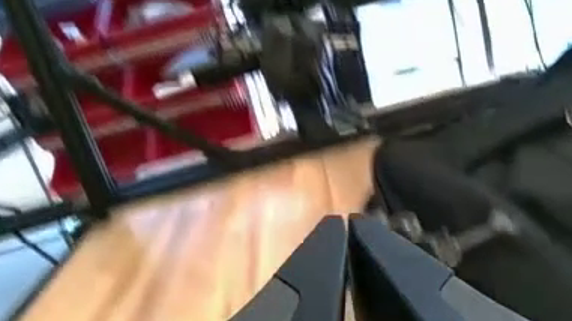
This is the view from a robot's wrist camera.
Could you tell me how far apart the spot at pixel [194, 311] and the spot at pixel [152, 35] really are, in centimeters? No need to be exact. Just the number. 223
Distance, the spot at pixel [418, 299] to the spot at pixel [392, 189], in centimeters? No need to be exact. Just the number. 32
Looking at this photo, what's the depth of the spot at pixel [305, 285], in centimeters? No need to be exact. Just the number. 7
Estimate how far from the lens the spot at pixel [237, 258] is. Give it in centimeters. No need to be exact. Just the number. 53
At what distance from the camera does the spot at pixel [508, 221] appear, in centimeters? No need to be exact. Just the number. 27
What's the 3D distance the spot at pixel [508, 221] to the spot at pixel [237, 258], in centimeters? No need to be exact. Just the number. 32
What's the range from the camera to the spot at pixel [392, 189], in centimeters? No need to be exact. Just the number. 38
